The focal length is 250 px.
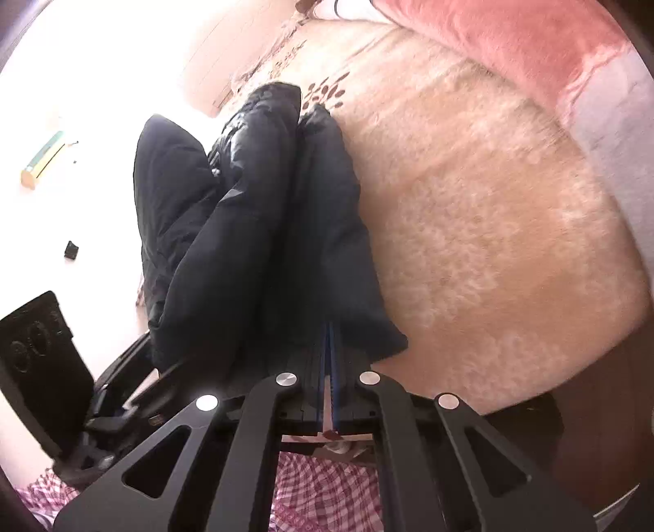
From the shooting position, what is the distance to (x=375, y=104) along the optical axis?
0.713 feet

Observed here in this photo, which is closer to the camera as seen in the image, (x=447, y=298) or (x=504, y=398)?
(x=504, y=398)

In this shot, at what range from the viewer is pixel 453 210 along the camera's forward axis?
136mm

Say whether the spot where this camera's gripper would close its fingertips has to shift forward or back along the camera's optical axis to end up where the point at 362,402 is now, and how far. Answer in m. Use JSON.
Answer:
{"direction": "back", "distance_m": 0.060}

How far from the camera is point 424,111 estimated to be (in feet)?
0.559

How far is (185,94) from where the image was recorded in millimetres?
1371

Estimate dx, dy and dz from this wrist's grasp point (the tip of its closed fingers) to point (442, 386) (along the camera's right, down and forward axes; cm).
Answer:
(6.0, 2.5, -1.7)

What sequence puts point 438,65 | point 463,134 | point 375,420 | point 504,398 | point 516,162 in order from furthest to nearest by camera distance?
point 438,65 > point 463,134 > point 516,162 > point 504,398 > point 375,420

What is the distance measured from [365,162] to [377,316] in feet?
0.453

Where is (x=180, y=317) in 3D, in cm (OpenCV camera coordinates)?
(-7.0, 2.3, 10.7)

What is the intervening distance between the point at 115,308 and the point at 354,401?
85.58 inches

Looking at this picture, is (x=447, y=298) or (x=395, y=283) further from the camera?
(x=395, y=283)

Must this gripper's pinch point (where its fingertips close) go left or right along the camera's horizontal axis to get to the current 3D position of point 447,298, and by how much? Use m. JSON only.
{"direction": "right", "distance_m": 0.065}

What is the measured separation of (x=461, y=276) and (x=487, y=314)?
26 mm

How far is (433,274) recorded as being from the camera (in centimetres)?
13.6

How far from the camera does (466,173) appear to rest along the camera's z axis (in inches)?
5.26

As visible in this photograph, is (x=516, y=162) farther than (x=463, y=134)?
No

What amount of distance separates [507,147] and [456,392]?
0.147 metres

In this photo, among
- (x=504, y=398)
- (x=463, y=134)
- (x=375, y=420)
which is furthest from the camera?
(x=463, y=134)

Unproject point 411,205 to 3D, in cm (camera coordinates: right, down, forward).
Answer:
(5.8, -4.3, 16.0)

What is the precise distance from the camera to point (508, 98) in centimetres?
11.5

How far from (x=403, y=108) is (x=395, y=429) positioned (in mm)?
236

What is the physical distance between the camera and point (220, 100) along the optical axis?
148.6 cm

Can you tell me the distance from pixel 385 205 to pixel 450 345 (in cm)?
10.6

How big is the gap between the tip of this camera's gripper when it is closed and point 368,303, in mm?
29

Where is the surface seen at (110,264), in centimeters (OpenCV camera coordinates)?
(-179.8, -4.0, 156.6)

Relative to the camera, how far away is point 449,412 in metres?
0.059
